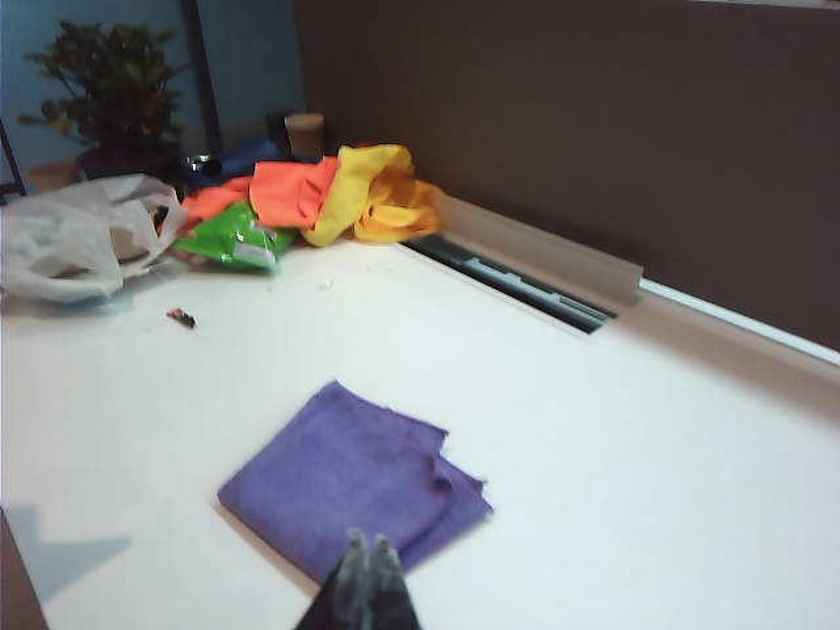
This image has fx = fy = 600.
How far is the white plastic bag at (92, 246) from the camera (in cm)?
76.6
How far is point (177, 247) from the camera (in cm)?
79.9
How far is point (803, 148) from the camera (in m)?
0.562
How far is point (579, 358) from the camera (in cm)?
65.2
